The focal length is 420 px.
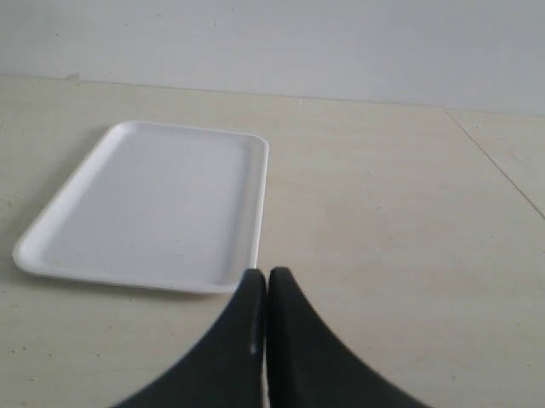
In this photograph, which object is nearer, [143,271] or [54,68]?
[143,271]

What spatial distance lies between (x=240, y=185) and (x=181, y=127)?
13.6 centimetres

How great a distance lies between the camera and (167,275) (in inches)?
13.65

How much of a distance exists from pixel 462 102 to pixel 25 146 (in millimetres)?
645

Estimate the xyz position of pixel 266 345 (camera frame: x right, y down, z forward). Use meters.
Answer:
(-0.001, 0.040, 0.104)

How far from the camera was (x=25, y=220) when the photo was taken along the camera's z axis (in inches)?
14.92

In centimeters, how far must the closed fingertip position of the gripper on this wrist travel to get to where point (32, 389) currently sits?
22.4

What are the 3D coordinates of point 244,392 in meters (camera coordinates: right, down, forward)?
(-0.004, 0.031, 0.063)

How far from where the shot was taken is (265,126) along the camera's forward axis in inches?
23.06

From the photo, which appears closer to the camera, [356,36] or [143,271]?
[143,271]

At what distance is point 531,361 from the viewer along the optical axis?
0.317 metres

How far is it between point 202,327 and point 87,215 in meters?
0.165

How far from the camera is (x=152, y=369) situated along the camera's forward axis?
0.919 ft

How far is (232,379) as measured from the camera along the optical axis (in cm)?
6.7

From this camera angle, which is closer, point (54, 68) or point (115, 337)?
point (115, 337)

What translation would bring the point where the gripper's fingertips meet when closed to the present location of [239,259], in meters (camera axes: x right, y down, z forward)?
(-0.027, 0.033, 0.248)

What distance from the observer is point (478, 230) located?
44.3cm

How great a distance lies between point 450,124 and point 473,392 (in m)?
0.459

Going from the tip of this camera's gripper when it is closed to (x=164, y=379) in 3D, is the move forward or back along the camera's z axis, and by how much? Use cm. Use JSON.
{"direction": "back", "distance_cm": 5.3}

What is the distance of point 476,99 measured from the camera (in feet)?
2.315

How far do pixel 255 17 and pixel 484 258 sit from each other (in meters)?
0.433

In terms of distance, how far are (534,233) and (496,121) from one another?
0.297 metres

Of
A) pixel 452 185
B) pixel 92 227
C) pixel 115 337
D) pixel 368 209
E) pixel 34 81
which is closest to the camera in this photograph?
pixel 115 337

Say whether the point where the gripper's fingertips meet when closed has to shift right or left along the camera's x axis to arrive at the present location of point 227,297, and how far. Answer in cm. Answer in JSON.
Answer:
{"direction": "left", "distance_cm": 3.4}

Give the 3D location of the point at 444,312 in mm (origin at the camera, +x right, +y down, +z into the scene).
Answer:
(143, 104, 348)

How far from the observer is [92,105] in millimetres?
573

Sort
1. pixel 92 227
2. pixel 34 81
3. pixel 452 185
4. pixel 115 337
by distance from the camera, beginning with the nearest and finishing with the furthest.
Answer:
pixel 115 337, pixel 92 227, pixel 452 185, pixel 34 81
